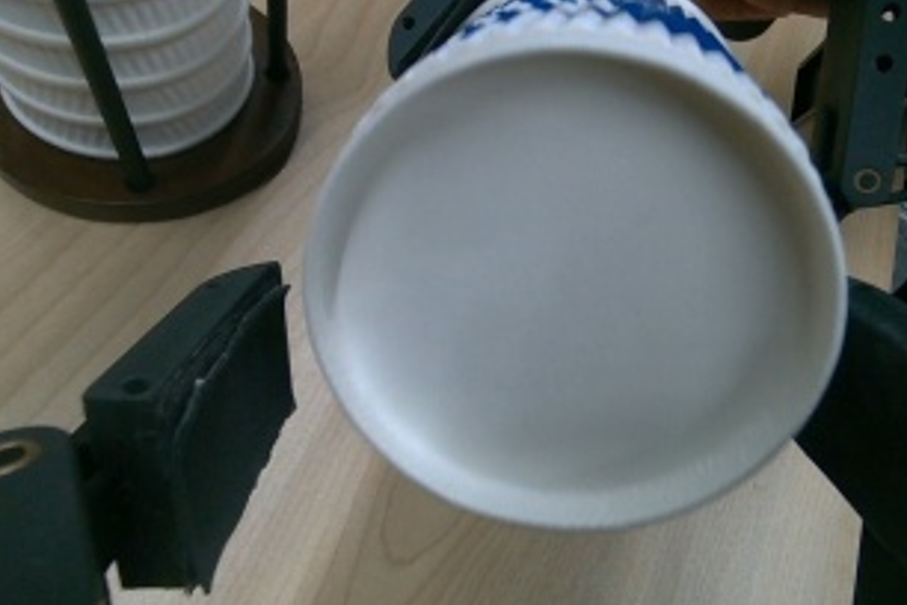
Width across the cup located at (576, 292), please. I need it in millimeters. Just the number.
54
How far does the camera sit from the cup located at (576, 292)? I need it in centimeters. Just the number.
7
